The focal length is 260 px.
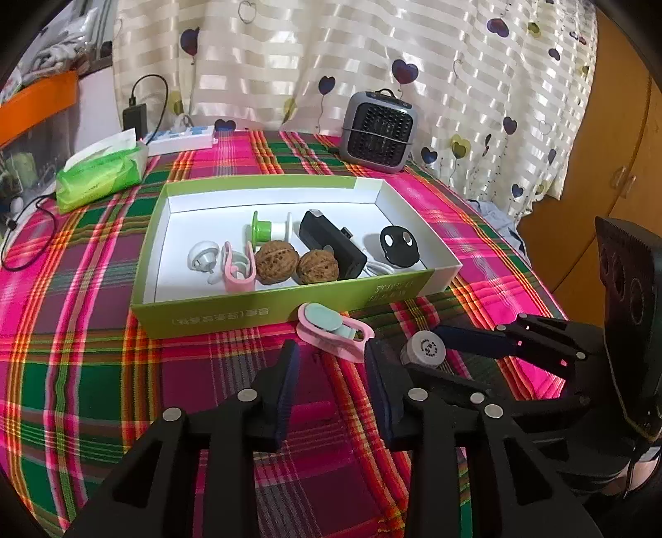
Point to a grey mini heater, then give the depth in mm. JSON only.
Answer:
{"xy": [379, 132], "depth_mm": 360}

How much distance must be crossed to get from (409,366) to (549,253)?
1.041m

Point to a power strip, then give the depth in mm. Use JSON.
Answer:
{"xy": [181, 138], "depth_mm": 324}

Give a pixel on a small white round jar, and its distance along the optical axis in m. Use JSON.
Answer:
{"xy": [424, 351], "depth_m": 0.154}

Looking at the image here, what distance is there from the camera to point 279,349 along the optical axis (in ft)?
0.502

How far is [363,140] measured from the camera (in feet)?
1.218

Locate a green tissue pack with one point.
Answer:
[99, 175]

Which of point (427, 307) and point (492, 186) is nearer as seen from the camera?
point (427, 307)

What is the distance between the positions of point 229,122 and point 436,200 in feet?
1.439

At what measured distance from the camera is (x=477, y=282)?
250 mm

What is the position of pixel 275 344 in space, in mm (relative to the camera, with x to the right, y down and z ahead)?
(-35, 40, 154)

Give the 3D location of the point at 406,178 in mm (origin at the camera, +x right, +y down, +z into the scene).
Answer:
(137, -187, 426)

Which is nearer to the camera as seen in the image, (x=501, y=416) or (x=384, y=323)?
(x=501, y=416)

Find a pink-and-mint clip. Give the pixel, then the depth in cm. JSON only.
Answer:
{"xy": [332, 328], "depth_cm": 14.8}

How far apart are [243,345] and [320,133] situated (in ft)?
1.753

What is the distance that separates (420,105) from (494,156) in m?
0.406

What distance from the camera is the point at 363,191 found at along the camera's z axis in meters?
0.288

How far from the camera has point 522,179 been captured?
65.7cm

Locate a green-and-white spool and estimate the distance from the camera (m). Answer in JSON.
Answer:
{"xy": [268, 229], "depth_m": 0.191}

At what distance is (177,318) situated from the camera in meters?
0.125

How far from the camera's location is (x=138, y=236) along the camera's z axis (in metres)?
0.189

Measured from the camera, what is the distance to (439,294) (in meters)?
0.221

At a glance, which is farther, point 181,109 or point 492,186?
point 492,186
